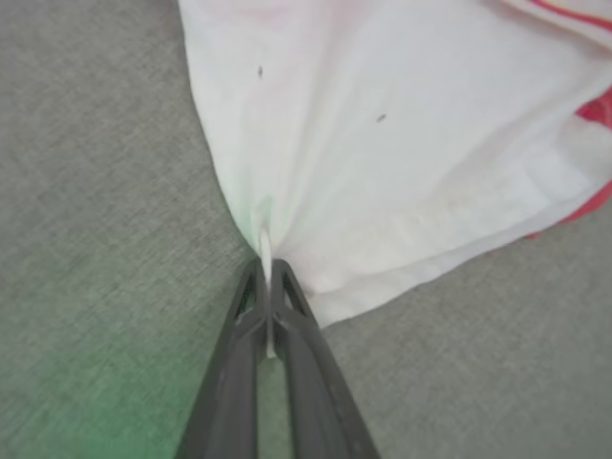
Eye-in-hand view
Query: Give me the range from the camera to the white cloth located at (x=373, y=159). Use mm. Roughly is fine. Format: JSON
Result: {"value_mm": 107}
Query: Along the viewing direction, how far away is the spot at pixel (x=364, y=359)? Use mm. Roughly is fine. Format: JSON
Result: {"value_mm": 101}
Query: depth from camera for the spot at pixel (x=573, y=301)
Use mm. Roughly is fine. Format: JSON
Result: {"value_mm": 121}
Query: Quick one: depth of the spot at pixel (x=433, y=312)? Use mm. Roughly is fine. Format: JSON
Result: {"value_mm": 107}
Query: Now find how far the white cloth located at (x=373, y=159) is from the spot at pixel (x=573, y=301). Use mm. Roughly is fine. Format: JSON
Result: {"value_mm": 89}
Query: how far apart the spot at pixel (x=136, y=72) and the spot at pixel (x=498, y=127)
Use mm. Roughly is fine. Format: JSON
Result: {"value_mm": 125}
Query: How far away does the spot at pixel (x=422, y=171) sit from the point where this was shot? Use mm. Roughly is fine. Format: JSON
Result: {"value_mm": 110}
